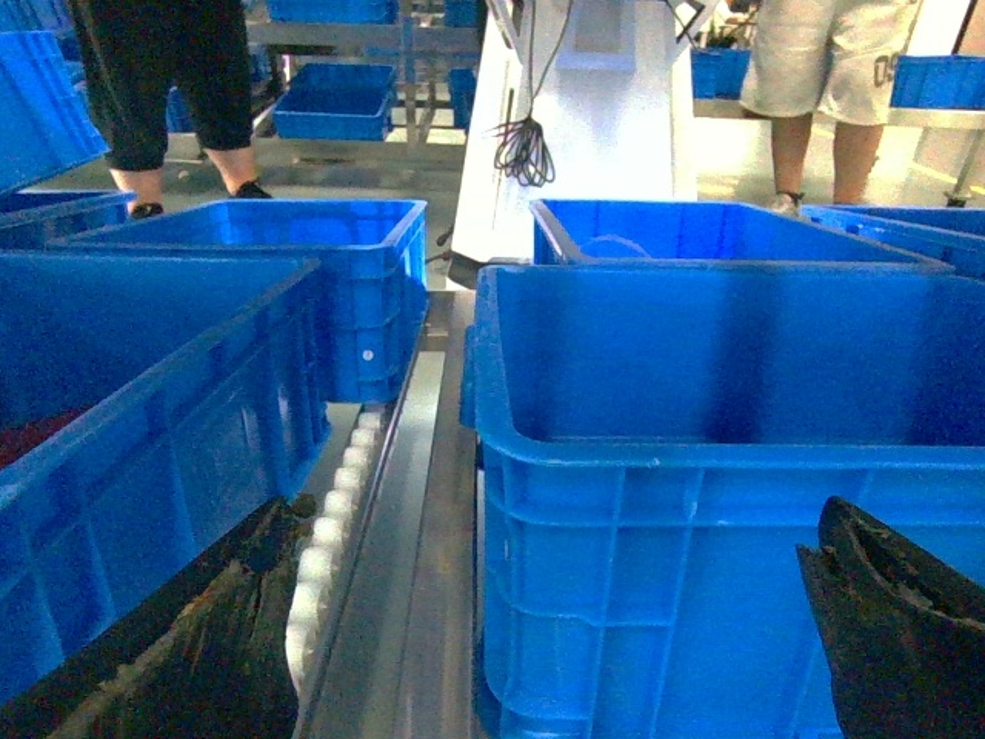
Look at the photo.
> Which way and how far, horizontally and vertically, to line the fingers up with the blue crate @ x=651, y=588?
Right 49 mm and down 125 mm.
